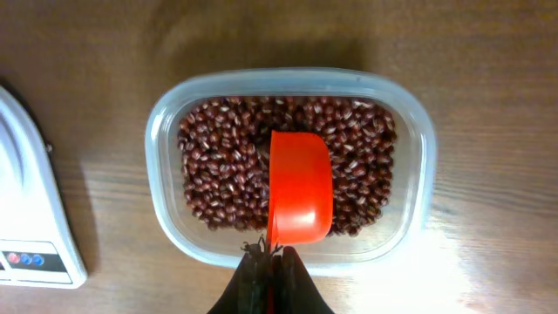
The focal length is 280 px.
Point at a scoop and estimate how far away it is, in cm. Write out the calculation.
Pixel: (301, 184)
Edge pixels: (270, 188), (331, 190)
Apparent size = sqrt((331 - 270)^2 + (190 - 188)^2) = 61 px
Physical size ≈ 2.7 cm
Distance = focal length * physical size / apparent size = 280 * 2.7 / 61 = 12.4 cm
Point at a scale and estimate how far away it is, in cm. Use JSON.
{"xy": [41, 262], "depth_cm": 27.7}
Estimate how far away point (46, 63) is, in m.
0.24
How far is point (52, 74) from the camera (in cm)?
23.9
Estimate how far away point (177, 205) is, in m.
0.18
